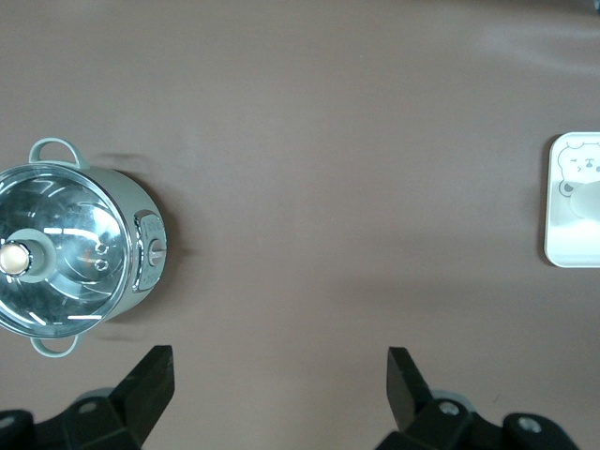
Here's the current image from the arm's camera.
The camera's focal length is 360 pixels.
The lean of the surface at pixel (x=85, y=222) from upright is 85°.
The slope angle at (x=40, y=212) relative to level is 72°.
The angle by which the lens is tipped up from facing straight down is 4°.
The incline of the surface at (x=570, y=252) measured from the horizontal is 3°.
